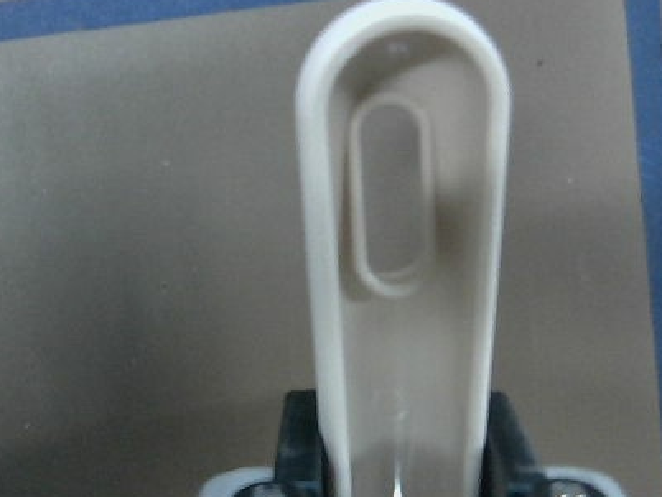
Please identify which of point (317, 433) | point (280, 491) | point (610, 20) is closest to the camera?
point (280, 491)

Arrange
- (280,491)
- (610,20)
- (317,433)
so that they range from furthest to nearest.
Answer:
(610,20) → (317,433) → (280,491)

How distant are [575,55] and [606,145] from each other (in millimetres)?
26

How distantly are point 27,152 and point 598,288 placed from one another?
15.7 centimetres

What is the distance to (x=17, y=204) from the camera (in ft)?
0.666

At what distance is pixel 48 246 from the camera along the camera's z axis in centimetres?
20.5

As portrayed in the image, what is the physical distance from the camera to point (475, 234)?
12.8cm

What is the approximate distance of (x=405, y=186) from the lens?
0.206m

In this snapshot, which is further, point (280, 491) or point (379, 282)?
point (379, 282)

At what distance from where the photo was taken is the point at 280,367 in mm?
212

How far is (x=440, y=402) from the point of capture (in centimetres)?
14.6

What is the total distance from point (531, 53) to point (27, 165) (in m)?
0.135

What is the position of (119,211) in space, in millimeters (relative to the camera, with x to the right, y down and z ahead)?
(-56, -10, 204)

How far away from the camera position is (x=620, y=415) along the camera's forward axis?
0.217 m

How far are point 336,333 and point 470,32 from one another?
0.180 ft

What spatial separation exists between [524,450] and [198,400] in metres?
0.109

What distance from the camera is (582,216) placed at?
20.8cm

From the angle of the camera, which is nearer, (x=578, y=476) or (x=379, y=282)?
(x=578, y=476)

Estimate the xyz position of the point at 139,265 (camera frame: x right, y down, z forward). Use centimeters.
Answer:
(-5.1, 0.5, 20.6)

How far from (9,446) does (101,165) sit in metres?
0.081

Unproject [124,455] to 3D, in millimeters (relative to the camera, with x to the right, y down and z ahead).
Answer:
(-57, 57, 214)

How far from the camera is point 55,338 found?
20.8 cm
